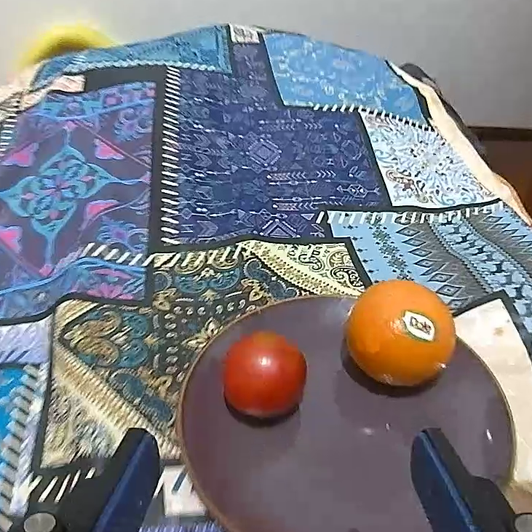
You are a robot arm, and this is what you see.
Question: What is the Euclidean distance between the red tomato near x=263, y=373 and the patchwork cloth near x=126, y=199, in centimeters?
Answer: 22.1 centimeters

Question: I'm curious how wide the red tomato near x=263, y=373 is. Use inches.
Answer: 1.7 inches

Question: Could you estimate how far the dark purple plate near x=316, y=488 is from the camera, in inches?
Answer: 8.8 inches

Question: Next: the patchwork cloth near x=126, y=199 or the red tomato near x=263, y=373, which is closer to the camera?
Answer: The red tomato

